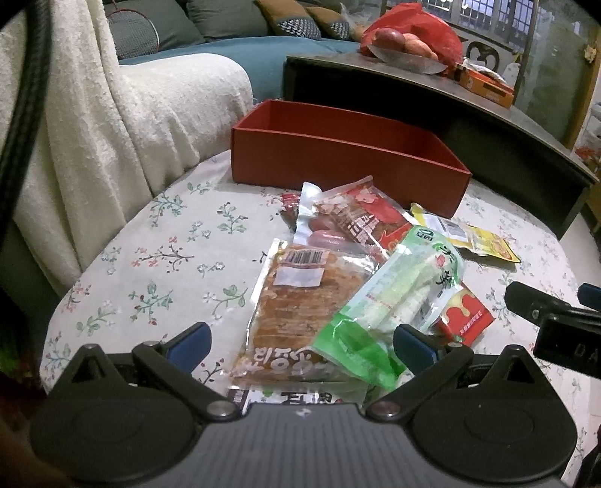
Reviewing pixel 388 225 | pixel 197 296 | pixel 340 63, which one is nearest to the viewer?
pixel 197 296

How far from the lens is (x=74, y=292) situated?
0.201m

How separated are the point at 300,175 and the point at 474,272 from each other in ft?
0.736

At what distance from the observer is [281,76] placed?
42.2cm

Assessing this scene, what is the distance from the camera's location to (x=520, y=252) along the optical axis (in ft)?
1.006

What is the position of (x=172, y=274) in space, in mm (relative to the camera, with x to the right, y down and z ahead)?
(-112, 13, 223)

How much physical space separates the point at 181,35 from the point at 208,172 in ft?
2.720

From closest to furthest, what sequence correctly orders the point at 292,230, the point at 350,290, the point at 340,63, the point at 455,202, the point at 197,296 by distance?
the point at 350,290 < the point at 197,296 < the point at 292,230 < the point at 455,202 < the point at 340,63

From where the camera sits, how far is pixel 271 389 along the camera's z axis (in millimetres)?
164

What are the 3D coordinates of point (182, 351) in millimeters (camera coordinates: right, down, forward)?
(-51, 39, 107)

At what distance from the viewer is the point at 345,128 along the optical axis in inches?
16.83

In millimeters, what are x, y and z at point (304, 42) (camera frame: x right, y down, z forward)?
(4, -593, 590)

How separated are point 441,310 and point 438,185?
0.551 ft

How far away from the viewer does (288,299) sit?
0.616 ft

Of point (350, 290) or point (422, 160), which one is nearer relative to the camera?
point (350, 290)

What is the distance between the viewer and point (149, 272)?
22.2 centimetres

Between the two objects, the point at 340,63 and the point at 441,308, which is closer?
the point at 441,308

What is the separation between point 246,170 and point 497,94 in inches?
27.88

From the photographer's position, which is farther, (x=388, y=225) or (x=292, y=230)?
(x=292, y=230)

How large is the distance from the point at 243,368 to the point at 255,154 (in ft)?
0.751

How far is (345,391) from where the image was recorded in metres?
0.166

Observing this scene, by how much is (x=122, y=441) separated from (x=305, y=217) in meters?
0.230

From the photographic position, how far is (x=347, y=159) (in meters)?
0.289
